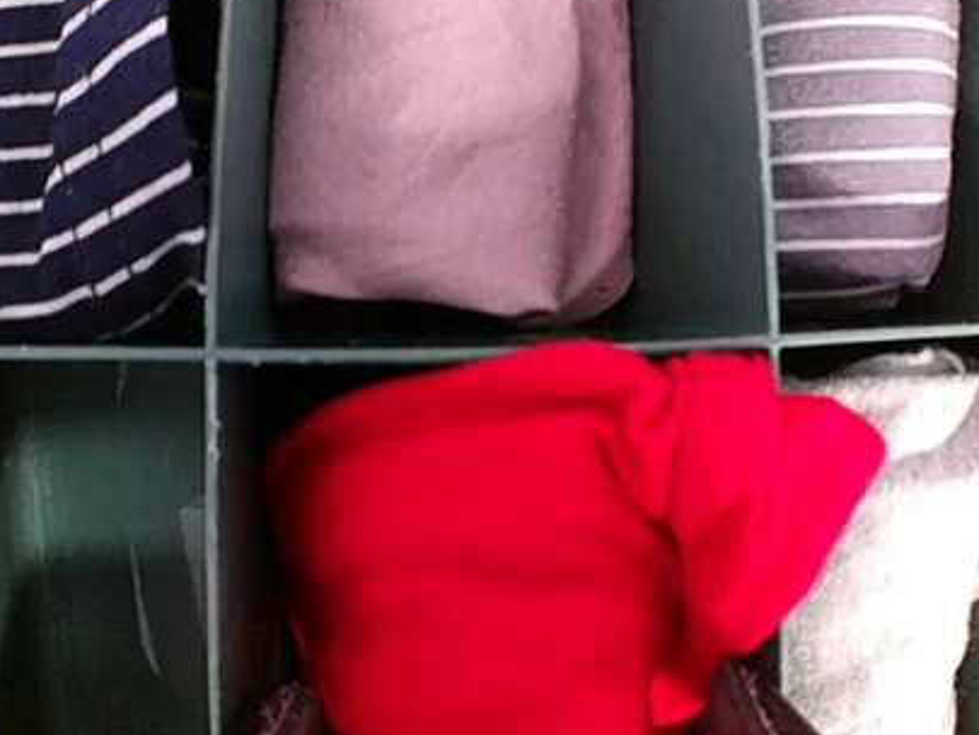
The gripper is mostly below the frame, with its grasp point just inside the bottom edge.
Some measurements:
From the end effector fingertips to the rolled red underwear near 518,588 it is 3 cm.
